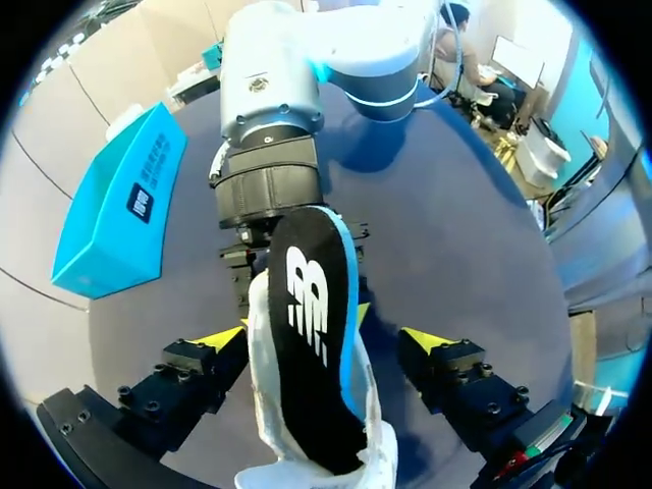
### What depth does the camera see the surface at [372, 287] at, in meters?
0.237 meters

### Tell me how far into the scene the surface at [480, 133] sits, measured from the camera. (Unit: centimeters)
136.9 centimeters

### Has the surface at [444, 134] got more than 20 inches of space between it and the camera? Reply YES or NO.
NO

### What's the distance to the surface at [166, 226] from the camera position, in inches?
12.2 inches

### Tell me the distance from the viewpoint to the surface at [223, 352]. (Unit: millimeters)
78 millimeters

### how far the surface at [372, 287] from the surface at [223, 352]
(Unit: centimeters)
18.7 centimeters

